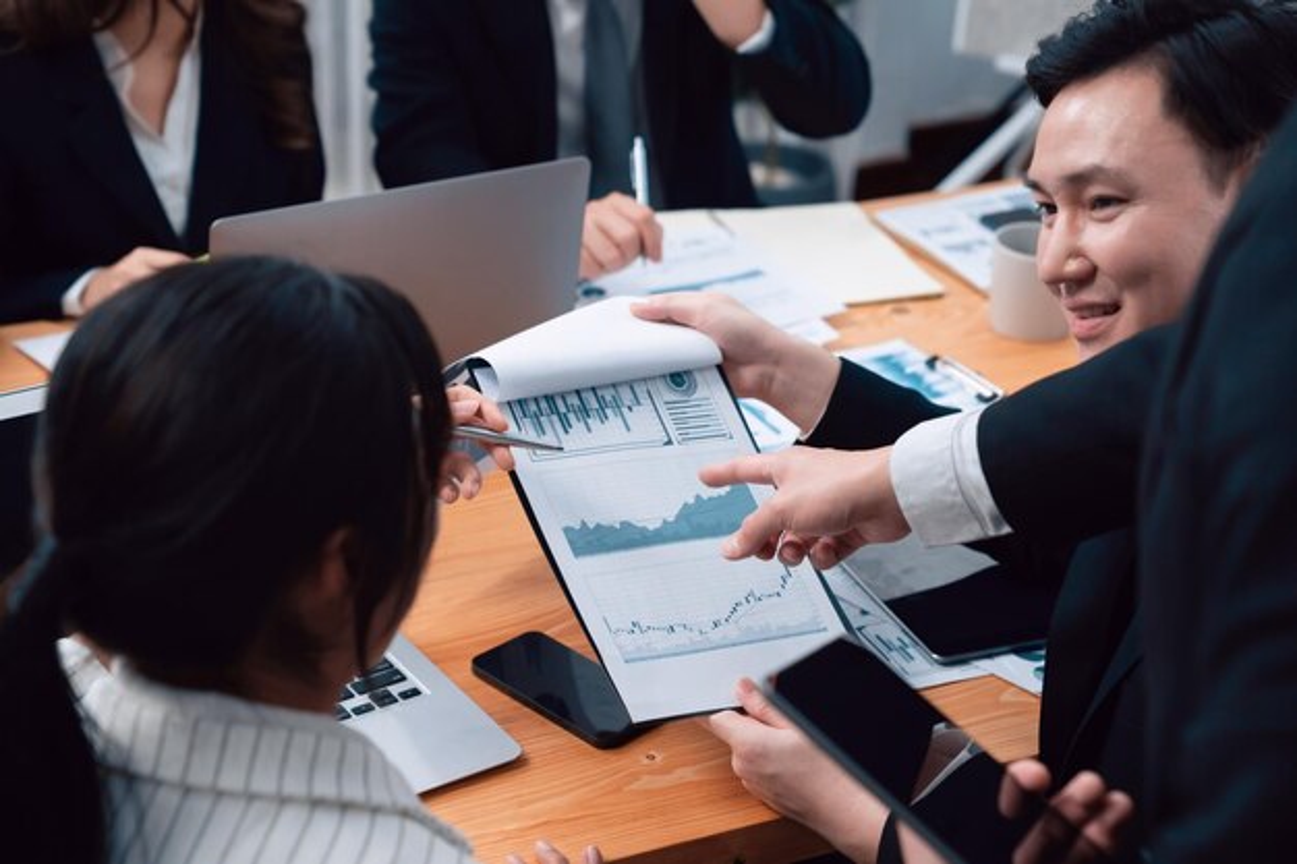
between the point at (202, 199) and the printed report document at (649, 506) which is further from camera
the point at (202, 199)
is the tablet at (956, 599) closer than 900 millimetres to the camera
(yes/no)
no
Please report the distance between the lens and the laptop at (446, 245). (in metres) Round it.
about 1.87 metres
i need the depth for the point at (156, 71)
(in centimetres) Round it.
about 230 centimetres
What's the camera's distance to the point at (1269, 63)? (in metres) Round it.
about 1.63 metres
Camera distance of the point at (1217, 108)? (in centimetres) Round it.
about 163 centimetres
